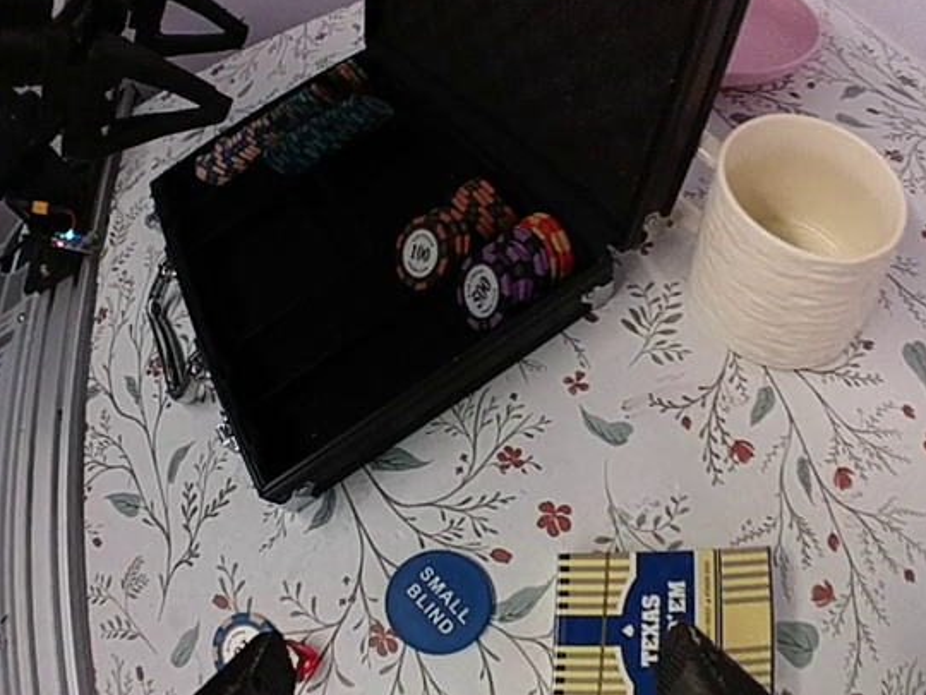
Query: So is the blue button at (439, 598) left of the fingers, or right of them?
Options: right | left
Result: left
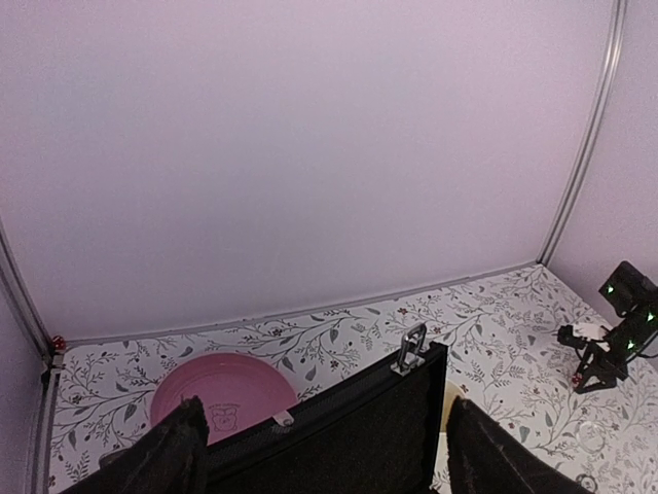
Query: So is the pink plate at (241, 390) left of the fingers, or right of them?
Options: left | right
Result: left
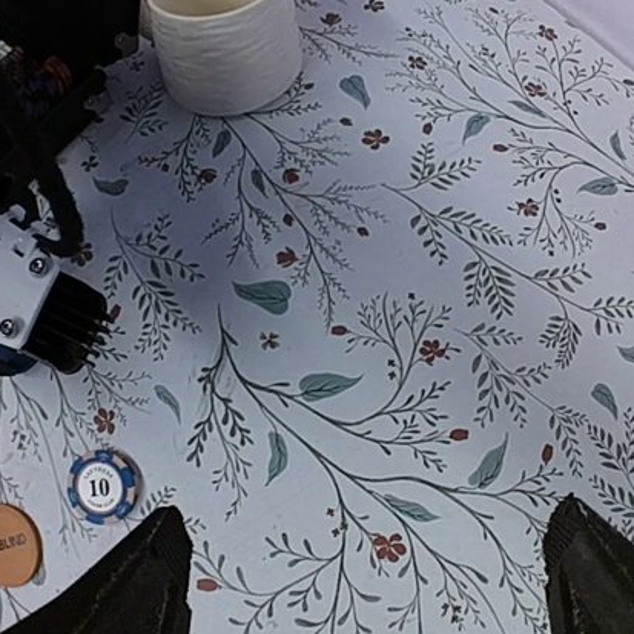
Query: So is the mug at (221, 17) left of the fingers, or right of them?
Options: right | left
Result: left
